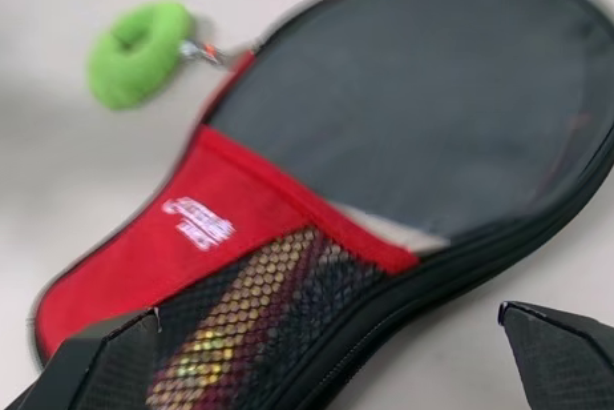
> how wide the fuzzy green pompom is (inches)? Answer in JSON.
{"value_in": 2.9}
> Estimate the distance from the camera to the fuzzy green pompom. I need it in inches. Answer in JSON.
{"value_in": 11.6}
